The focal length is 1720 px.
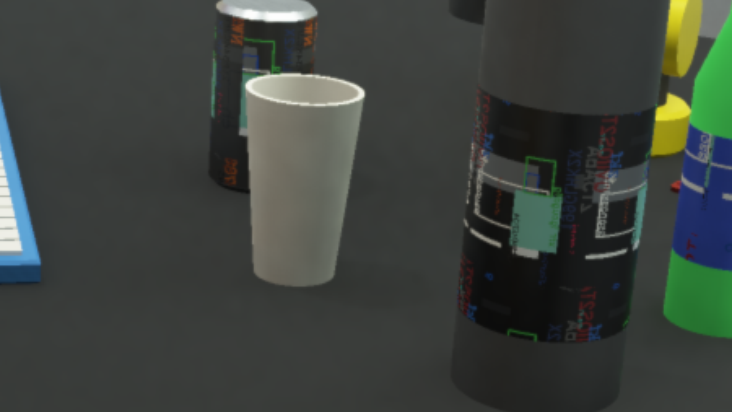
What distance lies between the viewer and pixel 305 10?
1.116 meters

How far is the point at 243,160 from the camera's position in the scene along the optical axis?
1130mm

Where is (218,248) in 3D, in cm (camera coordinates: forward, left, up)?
(103.8, 8.8, -2.5)

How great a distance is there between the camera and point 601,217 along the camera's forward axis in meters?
0.813

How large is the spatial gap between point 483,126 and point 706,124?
0.556 ft

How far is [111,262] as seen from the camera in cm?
100.2

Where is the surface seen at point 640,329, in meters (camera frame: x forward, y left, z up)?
(0.961, -0.154, -0.070)

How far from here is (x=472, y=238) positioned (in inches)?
33.15

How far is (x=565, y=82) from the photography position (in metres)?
0.789

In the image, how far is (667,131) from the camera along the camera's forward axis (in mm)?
1284

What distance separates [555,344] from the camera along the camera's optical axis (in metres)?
0.830

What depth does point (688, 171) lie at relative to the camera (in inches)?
37.39

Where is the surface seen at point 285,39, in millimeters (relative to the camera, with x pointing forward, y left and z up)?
(1106, 51, 106)
